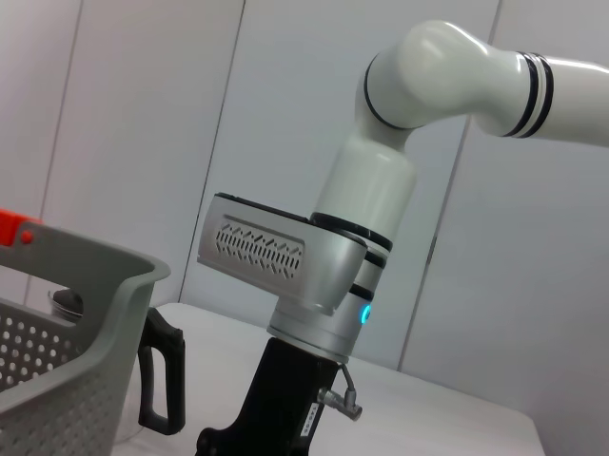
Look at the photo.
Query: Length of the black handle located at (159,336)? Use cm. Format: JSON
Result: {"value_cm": 10.4}
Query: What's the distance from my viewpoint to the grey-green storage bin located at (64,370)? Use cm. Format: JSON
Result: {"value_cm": 27.1}
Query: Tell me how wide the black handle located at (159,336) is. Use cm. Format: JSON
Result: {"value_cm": 4.0}
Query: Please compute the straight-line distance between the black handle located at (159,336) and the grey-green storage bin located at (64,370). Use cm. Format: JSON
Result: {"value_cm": 22.9}
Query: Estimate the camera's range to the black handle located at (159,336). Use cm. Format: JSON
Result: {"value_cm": 49.8}
